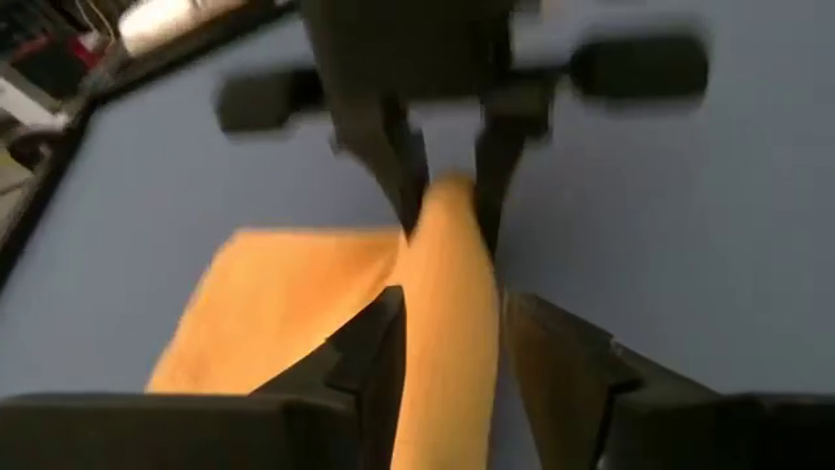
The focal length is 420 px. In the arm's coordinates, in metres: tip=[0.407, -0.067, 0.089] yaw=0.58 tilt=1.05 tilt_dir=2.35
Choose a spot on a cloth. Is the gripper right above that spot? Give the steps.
Cloth: pixel (291, 281)
Spot straight below the gripper: (523, 421)
Gap right in the picture ~ -0.134 m
Gap up in the picture ~ 0.096 m
Picture right, in the arm's axes = (cos(yaw), sin(yaw)) = (cos(0.58), sin(0.58)) = (0.836, 0.548)
Picture up, in the arm's axes = (-sin(yaw), cos(yaw)) = (-0.548, 0.836)
Move = gap right * picture right + gap up * picture up = -0.134 * (0.836, 0.548) + 0.096 * (-0.548, 0.836) = (-0.165, 0.007) m
Target = tip + move = (0.407, -0.067) + (-0.165, 0.007) = (0.242, -0.060) m
Distance to move = sqrt((-0.165)**2 + 0.007**2) = 0.165 m
Lined up (within 0.02 m)? 0.165 >= 0.02, so no
